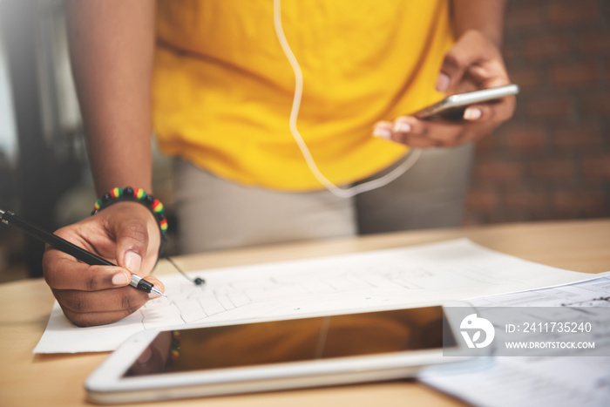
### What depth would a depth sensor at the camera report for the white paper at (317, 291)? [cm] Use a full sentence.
From the lens, the white paper at (317, 291) is about 44 cm away.

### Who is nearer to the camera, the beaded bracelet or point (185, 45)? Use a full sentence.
Depth-wise, of the beaded bracelet and point (185, 45), the nearer is the beaded bracelet.

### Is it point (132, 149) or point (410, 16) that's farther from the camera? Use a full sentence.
Comparing how far point (132, 149) and point (410, 16) are from the camera, the farther is point (410, 16).

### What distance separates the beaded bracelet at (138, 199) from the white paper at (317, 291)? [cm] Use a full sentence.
The distance of the beaded bracelet at (138, 199) from the white paper at (317, 291) is about 17 cm.

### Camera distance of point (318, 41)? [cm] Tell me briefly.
Along the camera's viewing axis, point (318, 41) is 68 cm out.

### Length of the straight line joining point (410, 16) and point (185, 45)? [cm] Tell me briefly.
The distance separating point (410, 16) and point (185, 45) is roughly 26 cm.

